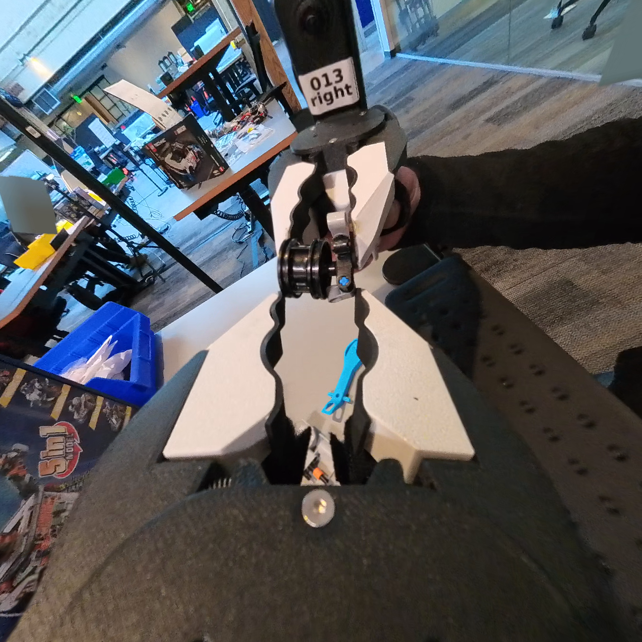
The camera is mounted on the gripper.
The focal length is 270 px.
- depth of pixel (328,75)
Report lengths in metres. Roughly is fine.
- It's about 0.19 metres away.
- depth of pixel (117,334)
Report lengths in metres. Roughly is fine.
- The depth is 0.55 metres.
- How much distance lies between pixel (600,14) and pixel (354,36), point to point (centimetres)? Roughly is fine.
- Roughly 297 centimetres in a straight line.
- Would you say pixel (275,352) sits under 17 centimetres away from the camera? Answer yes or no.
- Yes.
